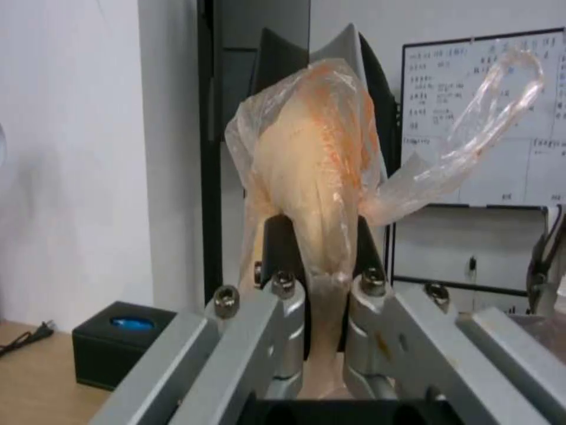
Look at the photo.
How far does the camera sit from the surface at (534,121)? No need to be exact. 2.2 meters
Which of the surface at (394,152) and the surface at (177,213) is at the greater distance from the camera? The surface at (394,152)
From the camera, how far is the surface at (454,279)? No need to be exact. 2.6 meters
